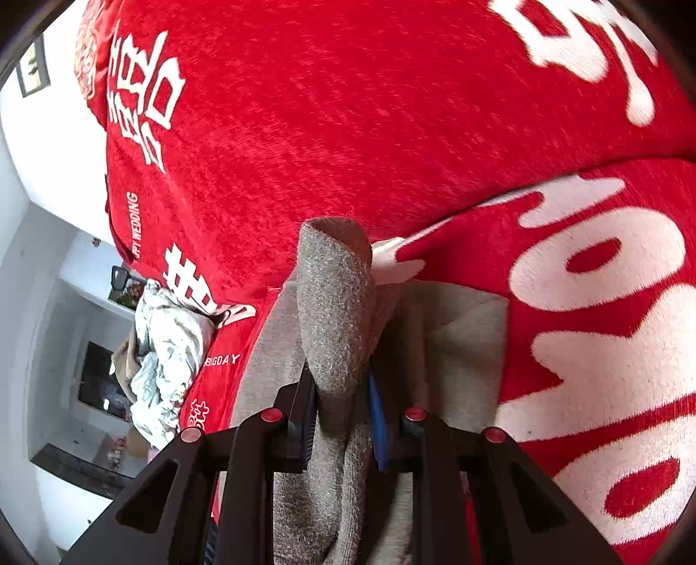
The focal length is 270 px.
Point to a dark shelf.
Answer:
(74,474)

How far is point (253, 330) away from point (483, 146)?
53.5 cm

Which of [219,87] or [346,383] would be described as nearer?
[346,383]

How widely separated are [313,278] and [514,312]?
0.404ft

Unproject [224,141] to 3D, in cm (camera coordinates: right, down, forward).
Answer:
(-11.2, -14.8, 20.6)

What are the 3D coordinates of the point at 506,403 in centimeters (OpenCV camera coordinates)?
(8.8, 5.7, 11.5)

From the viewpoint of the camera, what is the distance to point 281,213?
24.5 centimetres

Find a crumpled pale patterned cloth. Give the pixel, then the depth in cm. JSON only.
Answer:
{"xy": [168, 348], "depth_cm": 71.5}

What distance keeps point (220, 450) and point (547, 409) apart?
143 mm

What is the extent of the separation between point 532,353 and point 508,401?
0.096 feet

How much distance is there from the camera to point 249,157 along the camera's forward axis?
208 millimetres

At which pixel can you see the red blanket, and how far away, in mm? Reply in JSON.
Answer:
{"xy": [392, 122], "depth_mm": 139}

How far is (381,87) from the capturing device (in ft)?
0.403

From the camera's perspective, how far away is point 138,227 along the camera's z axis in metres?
0.549

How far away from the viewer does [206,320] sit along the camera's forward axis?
0.732 m

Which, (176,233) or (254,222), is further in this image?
(176,233)

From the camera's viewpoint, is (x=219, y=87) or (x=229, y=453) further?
(x=219, y=87)

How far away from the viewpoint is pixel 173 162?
26.6 cm

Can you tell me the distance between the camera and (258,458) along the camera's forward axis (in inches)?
2.28

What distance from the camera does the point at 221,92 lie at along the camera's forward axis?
167mm
